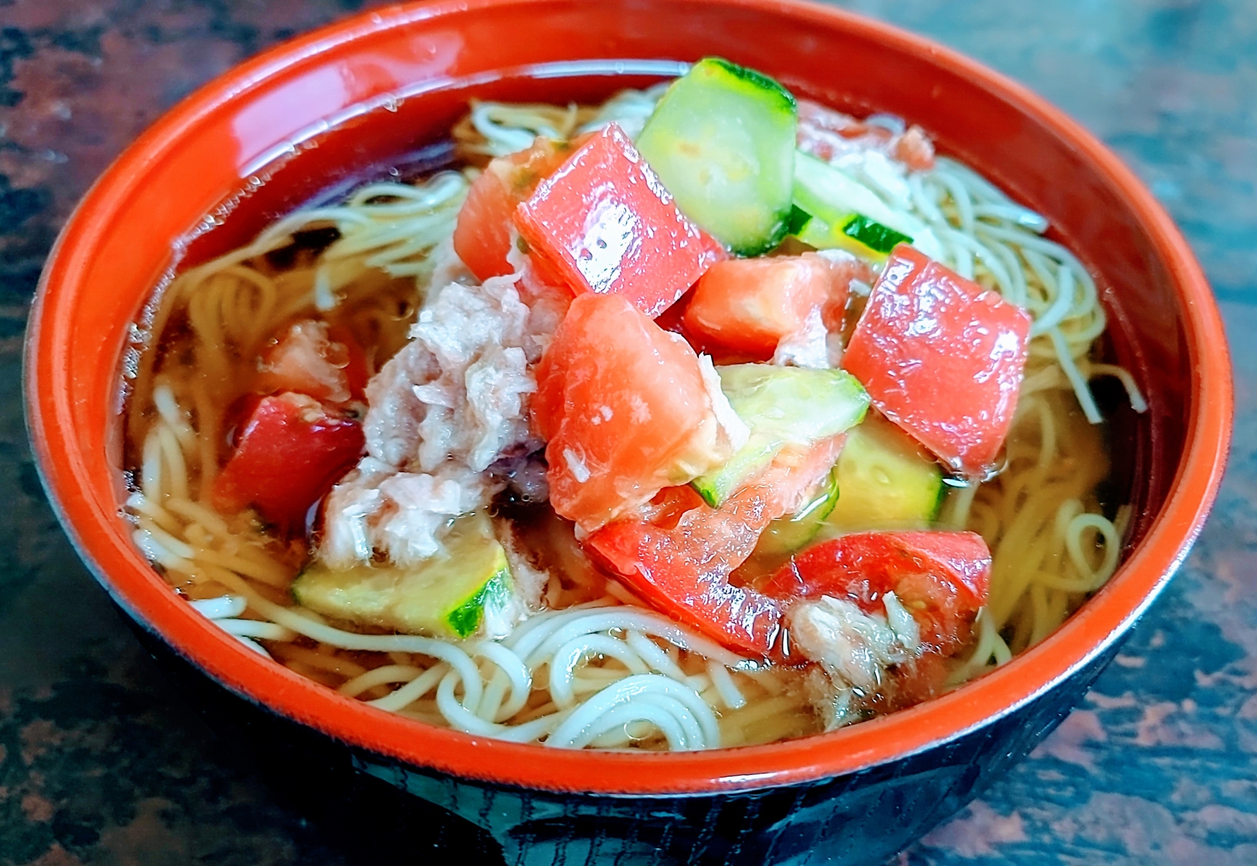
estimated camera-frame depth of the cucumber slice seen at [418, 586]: 23 centimeters
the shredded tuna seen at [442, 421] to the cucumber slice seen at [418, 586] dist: 3 centimeters
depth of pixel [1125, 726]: 26 centimeters
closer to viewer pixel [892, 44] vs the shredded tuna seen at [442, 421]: The shredded tuna seen at [442, 421]
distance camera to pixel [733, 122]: 27 centimeters
